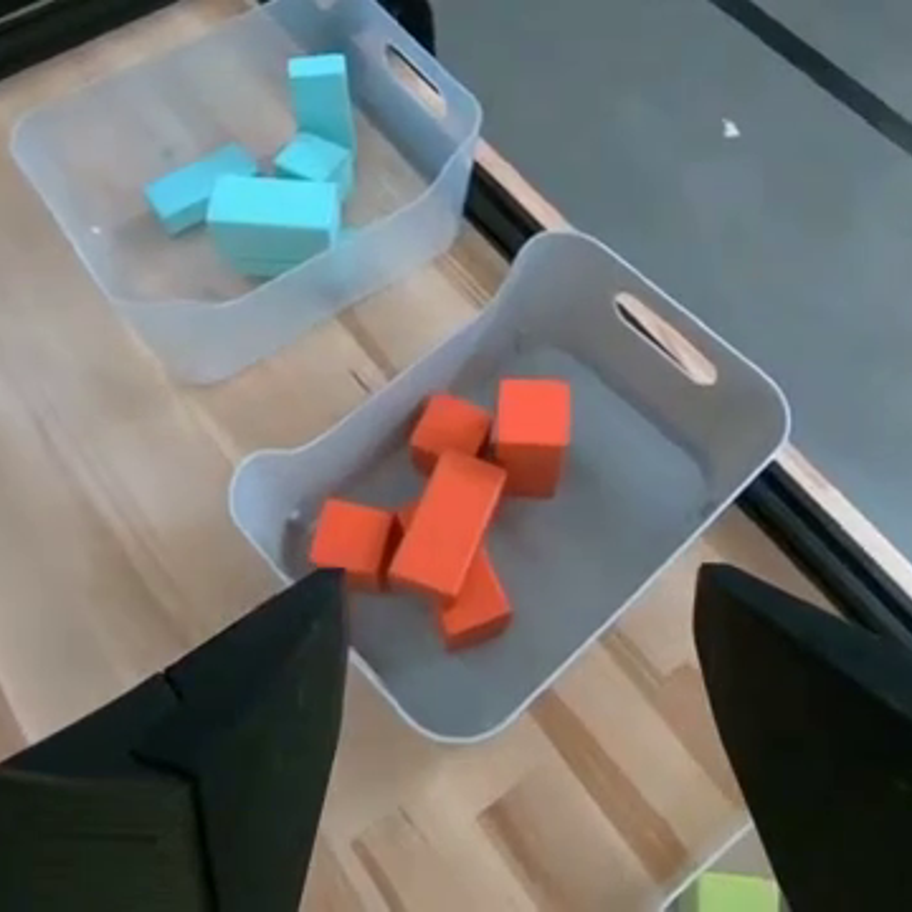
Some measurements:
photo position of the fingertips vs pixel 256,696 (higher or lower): Higher.
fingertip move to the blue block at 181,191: 0.17 meters left; 0.03 meters up; 0.39 meters forward.
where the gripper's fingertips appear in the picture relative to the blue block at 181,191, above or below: Below.
